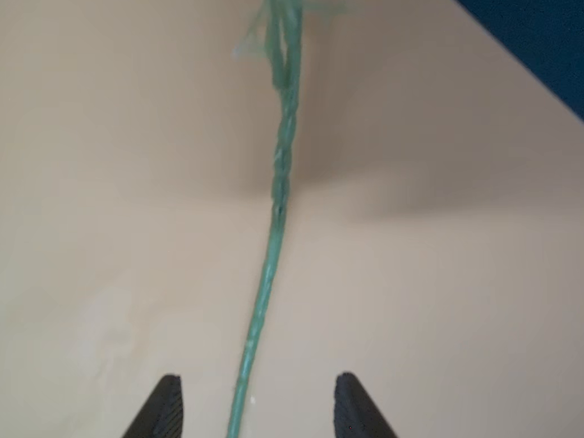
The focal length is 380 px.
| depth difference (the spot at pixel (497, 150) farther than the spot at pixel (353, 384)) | 3.7 cm |
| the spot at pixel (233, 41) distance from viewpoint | 12.6 cm |
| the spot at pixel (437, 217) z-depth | 13.9 cm |
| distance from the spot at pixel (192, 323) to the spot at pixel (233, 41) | 10.4 cm |
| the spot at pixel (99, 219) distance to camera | 14.4 cm |
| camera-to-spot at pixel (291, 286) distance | 14.8 cm |
